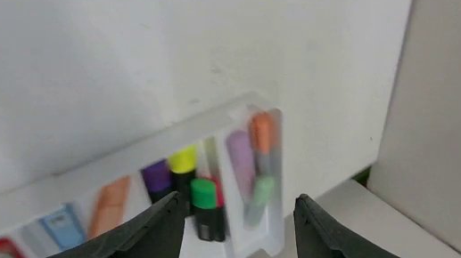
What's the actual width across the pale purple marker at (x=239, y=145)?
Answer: 0.025 metres
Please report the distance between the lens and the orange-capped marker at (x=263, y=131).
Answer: 0.390 metres
